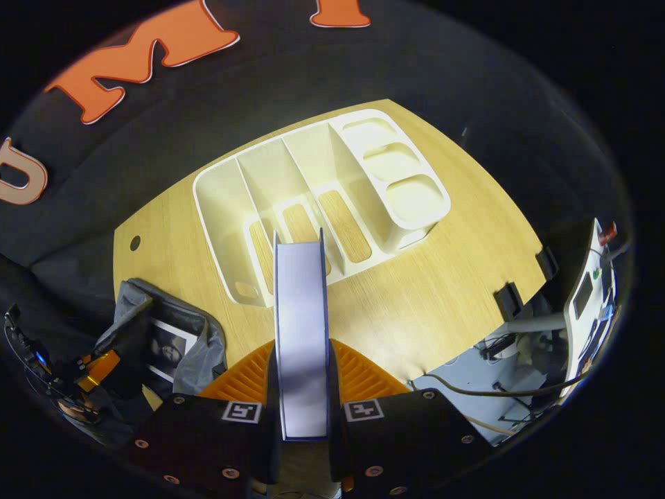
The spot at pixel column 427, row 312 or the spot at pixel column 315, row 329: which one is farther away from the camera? spot at pixel column 427, row 312
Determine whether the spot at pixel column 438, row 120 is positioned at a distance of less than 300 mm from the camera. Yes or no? No.
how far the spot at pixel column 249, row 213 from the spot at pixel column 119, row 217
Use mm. 535
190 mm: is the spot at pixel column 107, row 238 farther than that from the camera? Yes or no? Yes.
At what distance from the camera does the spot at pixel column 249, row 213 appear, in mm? 428
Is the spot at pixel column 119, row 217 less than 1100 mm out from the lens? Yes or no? Yes.
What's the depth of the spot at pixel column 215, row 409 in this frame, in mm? 52
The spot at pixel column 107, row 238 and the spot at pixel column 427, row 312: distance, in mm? 950
